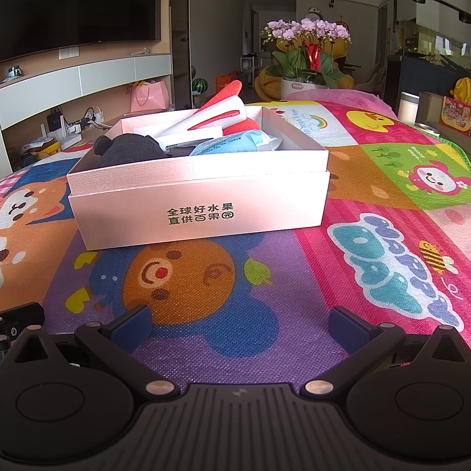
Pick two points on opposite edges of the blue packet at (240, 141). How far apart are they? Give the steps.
True size ≈ 7.2 cm
Opposite edges: (199, 144), (281, 139)
Size in pixels = sqrt((281 - 199)^2 + (144 - 139)^2) = 82 px
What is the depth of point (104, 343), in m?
0.069
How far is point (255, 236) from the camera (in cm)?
21.1
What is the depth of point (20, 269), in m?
0.179
